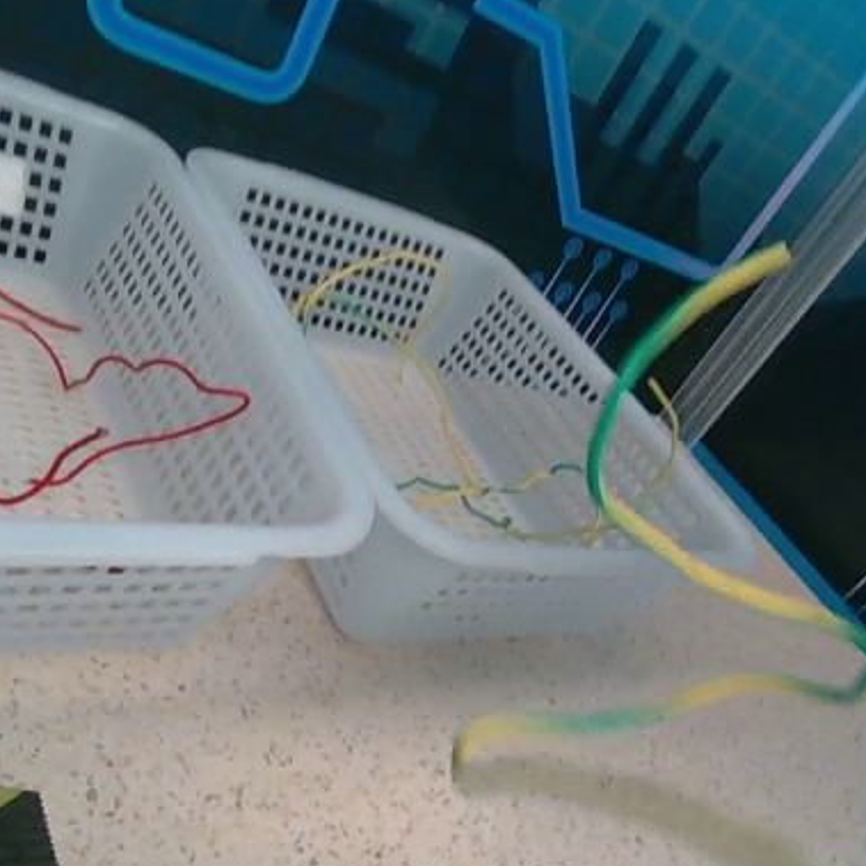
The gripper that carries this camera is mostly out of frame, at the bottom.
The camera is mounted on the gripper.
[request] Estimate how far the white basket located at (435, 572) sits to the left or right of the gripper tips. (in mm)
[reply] Something like 13mm to the left.
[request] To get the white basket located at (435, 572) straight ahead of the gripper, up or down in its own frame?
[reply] The gripper should go down.
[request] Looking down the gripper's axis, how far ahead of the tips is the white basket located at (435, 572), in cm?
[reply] Roughly 25.6cm ahead of the tips.
